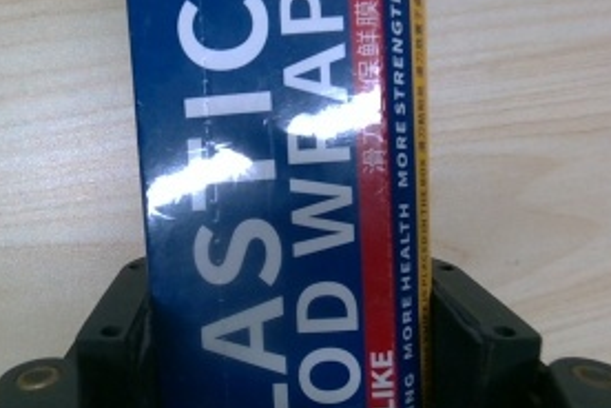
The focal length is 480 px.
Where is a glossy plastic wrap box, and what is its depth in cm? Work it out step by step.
Location: (277, 76)
Endpoints: (150, 261), (427, 255)
Size in the image = √((427 − 150)² + (261 − 255)²) = 277 px
Actual size ≈ 4.7 cm
Depth = focal length × actual size ÷ size in the image = 480 × 4.7 ÷ 277 = 8.1 cm
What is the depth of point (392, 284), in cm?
7.9
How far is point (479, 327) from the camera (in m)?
0.07
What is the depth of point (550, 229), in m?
0.14
